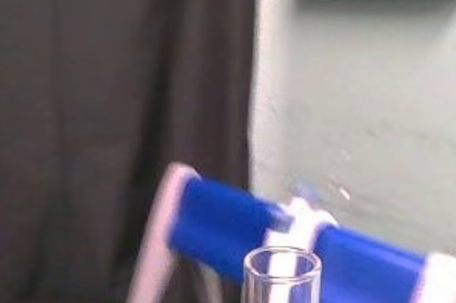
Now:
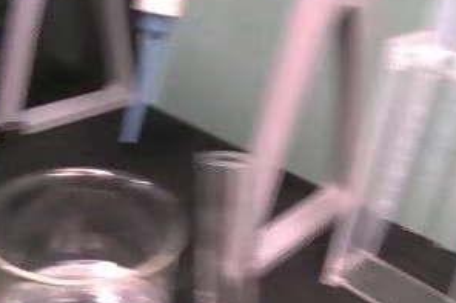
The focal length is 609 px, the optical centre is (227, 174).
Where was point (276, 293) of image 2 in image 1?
out of view
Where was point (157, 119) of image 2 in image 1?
out of view
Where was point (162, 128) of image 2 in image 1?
out of view
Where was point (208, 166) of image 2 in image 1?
out of view
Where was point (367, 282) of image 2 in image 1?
out of view
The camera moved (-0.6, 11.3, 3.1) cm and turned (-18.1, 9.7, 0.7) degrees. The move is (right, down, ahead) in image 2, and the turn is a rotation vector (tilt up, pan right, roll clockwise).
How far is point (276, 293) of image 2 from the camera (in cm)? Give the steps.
Match in image 1: out of view, so can't triangulate
Depth by eye: about 44.8 cm
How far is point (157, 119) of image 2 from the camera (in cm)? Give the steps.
Match in image 1: out of view, so can't triangulate
Depth by eye: about 66.7 cm
